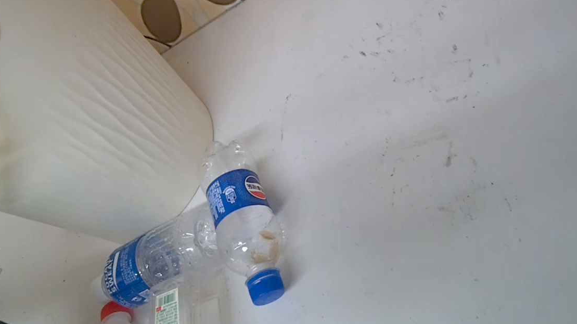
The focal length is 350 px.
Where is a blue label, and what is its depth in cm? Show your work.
Location: (235, 192)
Edge pixels: (209, 204), (260, 184)
Span in the image = √((260 - 209)² + (204 - 184)²) = 55 px
Physical span ≈ 5.3 cm
Distance = focal length · physical span / span in the image = 350 · 5.3 / 55 = 33.7 cm
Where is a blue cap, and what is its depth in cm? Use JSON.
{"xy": [266, 287], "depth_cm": 29.4}
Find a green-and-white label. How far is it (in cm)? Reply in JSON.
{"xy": [165, 317], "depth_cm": 30.7}
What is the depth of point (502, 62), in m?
0.308
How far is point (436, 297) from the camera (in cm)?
26.1
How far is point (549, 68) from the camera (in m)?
0.286
